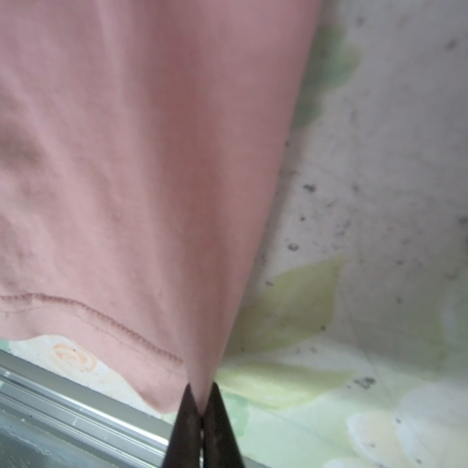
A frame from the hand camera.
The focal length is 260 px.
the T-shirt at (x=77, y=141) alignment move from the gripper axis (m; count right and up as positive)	-0.03, 0.08
